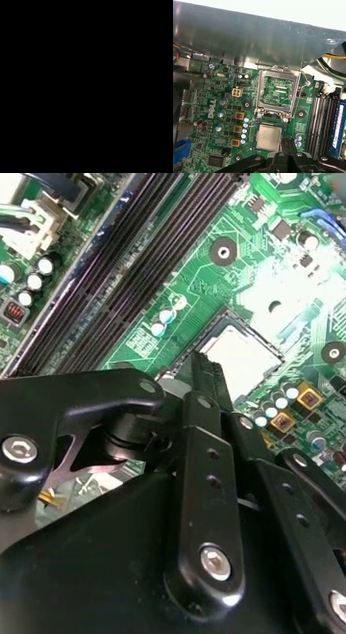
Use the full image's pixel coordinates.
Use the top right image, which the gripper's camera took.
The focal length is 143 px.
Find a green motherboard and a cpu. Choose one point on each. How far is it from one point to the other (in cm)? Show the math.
Green motherboard: pixel (218, 90), depth: about 19.4 cm
Cpu: pixel (268, 138), depth: about 19.1 cm
Difference across the image: about 9.4 cm
Depth difference = 19.4 - 19.1 = 0.3 cm
Total distance = sqrt(difference across the image^2 + depth difference^2) = sqrt(9.4^2 + 0.3^2) = 9.4 cm
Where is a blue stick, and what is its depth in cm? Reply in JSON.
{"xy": [339, 126], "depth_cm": 17.4}
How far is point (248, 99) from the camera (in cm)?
19.6
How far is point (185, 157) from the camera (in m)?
0.195
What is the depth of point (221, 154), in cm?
18.7
